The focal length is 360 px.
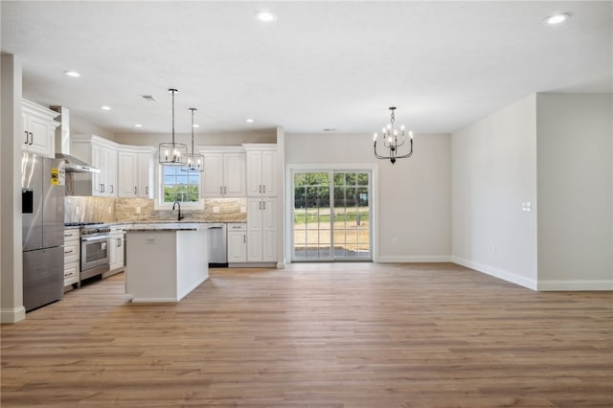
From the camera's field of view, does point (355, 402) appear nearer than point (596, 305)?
Yes

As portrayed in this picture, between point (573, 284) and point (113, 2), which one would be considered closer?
point (113, 2)

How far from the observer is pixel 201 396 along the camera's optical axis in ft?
7.30

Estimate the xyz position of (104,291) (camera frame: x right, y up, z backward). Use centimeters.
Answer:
(-294, -128, -520)

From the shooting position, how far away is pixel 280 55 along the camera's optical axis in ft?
12.3

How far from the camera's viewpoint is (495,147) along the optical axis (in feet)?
20.1

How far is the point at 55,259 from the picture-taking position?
4453 mm

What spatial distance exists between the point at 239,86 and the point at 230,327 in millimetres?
3050

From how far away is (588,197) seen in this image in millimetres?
5086

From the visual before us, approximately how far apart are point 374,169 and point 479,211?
2270 millimetres

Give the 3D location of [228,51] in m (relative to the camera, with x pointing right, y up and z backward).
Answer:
(-0.80, 1.57, -3.67)

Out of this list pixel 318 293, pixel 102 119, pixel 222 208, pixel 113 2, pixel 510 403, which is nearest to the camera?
pixel 510 403

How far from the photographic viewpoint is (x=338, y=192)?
26.2 feet

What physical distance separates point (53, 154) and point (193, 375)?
4.19m

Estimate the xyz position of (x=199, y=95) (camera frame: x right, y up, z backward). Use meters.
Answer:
(-1.53, 1.56, -5.11)

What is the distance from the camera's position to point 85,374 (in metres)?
2.54

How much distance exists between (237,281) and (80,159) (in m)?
3.45

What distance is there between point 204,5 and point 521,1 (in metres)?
2.49

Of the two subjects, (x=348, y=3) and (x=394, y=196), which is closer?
(x=348, y=3)

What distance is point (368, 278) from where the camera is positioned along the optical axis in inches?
237

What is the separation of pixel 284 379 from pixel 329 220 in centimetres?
560

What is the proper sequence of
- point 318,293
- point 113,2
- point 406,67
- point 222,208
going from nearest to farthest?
point 113,2 < point 406,67 < point 318,293 < point 222,208

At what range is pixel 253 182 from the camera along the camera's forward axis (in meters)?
7.37
